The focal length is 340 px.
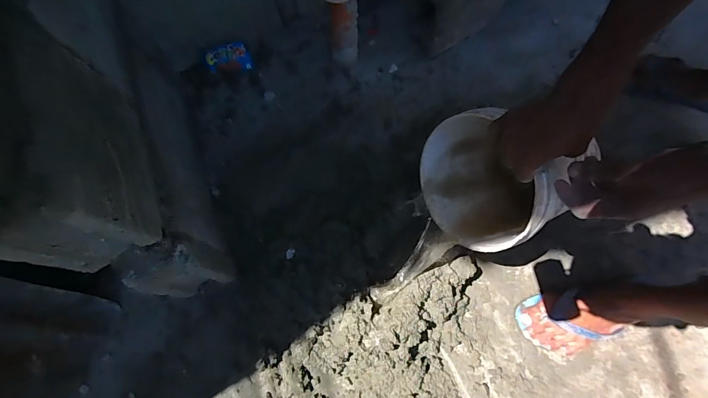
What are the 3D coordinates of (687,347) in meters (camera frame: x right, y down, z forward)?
(0.585, 0.261, 0.602)

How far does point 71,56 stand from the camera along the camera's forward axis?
0.43 metres

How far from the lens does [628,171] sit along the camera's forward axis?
0.31m

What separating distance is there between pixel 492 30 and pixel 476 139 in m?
0.40

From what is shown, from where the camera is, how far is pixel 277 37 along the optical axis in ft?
2.69

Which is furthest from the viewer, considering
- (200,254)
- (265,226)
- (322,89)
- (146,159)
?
(322,89)

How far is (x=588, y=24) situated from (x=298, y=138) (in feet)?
2.37

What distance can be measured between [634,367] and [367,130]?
660mm

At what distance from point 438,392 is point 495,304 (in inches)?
7.40

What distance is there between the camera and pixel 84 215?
1.105 feet

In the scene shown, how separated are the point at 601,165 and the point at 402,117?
48.1 cm

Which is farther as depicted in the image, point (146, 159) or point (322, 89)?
point (322, 89)

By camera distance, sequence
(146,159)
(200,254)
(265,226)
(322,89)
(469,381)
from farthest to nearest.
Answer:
1. (322,89)
2. (265,226)
3. (469,381)
4. (200,254)
5. (146,159)

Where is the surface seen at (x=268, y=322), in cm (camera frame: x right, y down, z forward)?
(-15.4, 22.3, 61.9)

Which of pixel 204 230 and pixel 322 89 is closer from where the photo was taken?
pixel 204 230

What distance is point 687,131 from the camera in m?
0.75

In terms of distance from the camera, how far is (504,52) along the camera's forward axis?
81.1 cm

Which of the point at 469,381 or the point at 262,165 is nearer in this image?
the point at 469,381

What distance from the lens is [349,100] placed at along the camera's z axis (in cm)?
78.6

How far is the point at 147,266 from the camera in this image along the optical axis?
1.572 feet

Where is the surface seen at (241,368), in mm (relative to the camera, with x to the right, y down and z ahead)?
(-206, 311, 629)

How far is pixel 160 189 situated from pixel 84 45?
0.22 meters

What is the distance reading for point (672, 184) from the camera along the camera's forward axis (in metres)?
0.29
